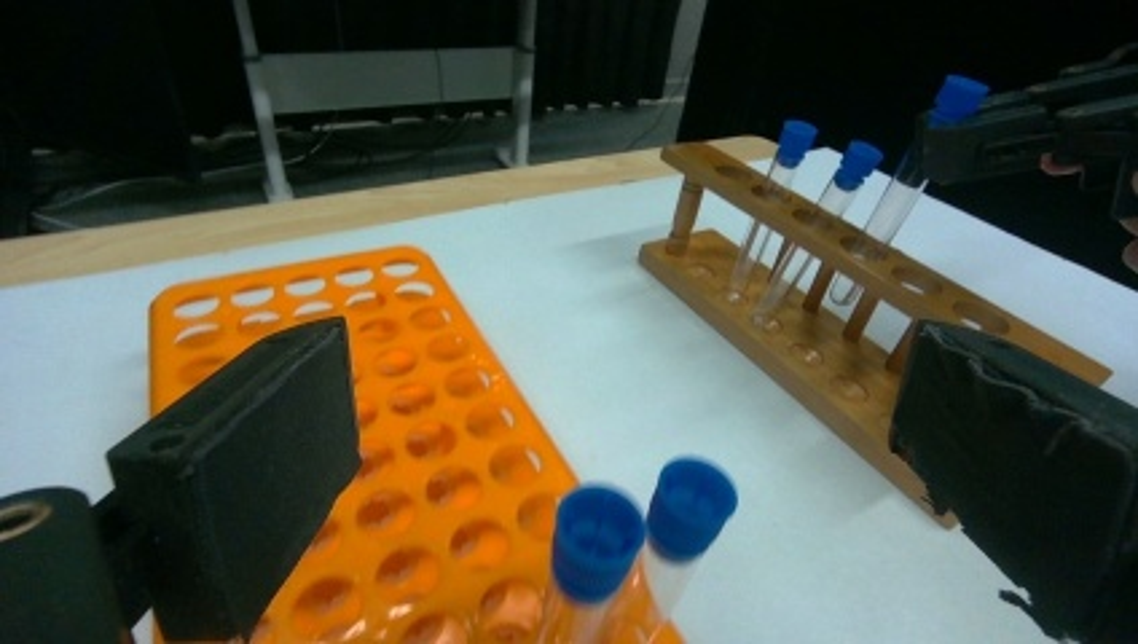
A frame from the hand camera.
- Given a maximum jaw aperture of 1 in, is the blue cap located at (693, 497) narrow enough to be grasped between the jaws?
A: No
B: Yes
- B
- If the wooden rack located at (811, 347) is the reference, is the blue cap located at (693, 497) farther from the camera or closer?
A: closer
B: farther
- A
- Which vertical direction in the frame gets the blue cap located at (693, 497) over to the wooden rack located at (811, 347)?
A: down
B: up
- B
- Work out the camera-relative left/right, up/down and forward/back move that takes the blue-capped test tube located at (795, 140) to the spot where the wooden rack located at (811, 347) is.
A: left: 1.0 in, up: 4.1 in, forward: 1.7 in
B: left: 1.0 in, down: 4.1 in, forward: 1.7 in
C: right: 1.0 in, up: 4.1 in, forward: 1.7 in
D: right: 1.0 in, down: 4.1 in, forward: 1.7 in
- D
